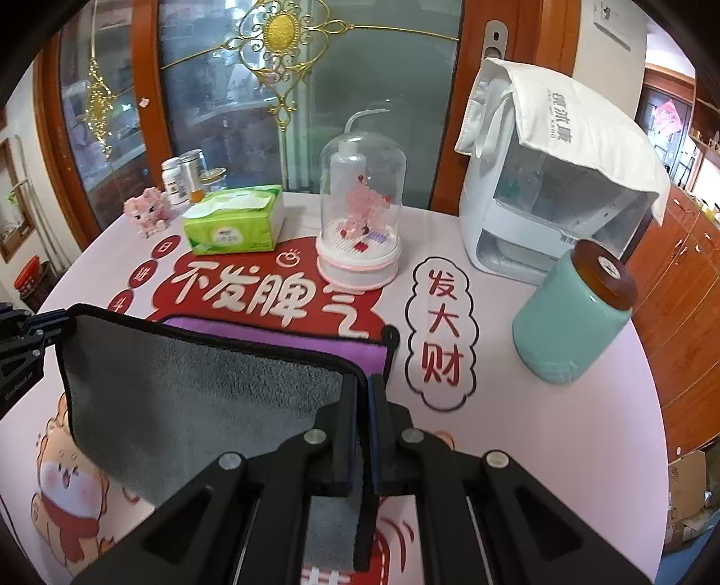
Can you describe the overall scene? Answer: A pale table with red Chinese lettering and cartoon artwork stands in front of a wood-framed window with gold ornamental metalwork. Several household items sit toward the back of the table, including a tissue pack, a clear dome and a jar. Dark gripper parts and a grey cloth with black edging fill much of the foreground.
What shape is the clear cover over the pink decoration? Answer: It is a tall cylinder with a rounded, dome-like top.
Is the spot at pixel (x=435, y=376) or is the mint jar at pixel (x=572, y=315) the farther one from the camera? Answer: the spot at pixel (x=435, y=376)
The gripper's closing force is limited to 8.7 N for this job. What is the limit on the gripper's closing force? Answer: The closing force is limited to 8.7 N.
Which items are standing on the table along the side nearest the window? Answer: Pink figurine, small bottles, tissue pack, clear dome, white appliance
